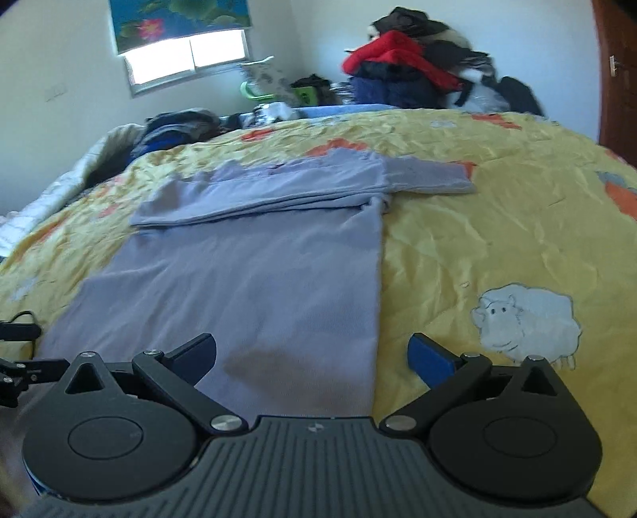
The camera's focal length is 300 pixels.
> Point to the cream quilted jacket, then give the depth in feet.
no cream quilted jacket in this image
> The spot at pixel (374,135) closer than 0.7 feet to the lens? (yes/no)
no
> Not the pixel distance, the real one: how far is the spot at pixel (210,98) from the red jacket at (401,60)? Measure in feet. A rough figure will do.
5
